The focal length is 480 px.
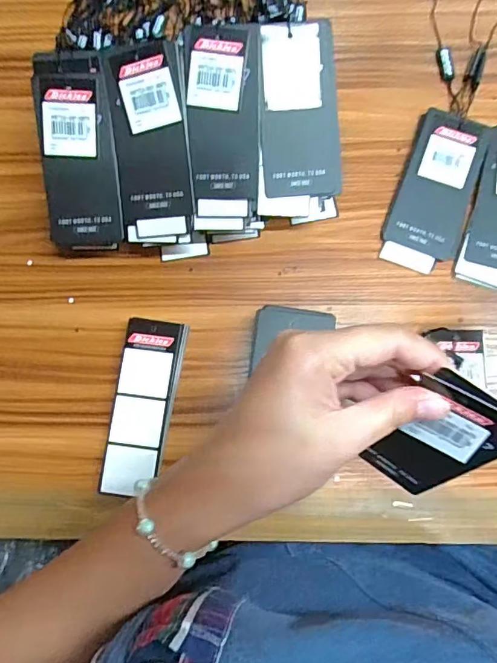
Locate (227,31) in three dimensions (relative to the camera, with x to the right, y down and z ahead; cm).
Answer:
(-1.4, -19.4, 31.2)

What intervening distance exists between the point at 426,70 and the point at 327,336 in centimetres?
30.0

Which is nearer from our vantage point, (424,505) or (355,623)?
(355,623)

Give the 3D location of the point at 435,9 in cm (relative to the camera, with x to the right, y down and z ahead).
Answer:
(15.5, -26.6, 39.9)

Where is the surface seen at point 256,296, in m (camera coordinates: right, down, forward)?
(0.006, -0.026, 0.355)

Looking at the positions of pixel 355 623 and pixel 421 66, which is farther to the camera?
pixel 421 66

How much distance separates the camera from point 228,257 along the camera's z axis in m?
0.36

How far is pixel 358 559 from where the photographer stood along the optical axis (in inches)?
12.34

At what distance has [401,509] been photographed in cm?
32.5

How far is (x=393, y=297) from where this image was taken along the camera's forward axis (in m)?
0.35

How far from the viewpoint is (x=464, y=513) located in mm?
324

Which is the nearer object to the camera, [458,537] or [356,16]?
[458,537]

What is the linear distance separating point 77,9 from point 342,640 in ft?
1.59

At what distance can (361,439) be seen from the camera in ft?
0.68

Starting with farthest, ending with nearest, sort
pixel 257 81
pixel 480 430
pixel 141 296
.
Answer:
pixel 141 296 > pixel 257 81 > pixel 480 430

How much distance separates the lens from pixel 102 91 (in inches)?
12.52

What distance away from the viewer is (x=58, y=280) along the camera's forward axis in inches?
14.24

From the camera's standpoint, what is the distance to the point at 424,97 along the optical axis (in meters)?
0.38

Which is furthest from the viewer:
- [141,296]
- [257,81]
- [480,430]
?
[141,296]

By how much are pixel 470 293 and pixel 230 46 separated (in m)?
0.24

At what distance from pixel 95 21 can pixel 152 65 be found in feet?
0.45

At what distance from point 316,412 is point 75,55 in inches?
11.11

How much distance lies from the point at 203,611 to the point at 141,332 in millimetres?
185
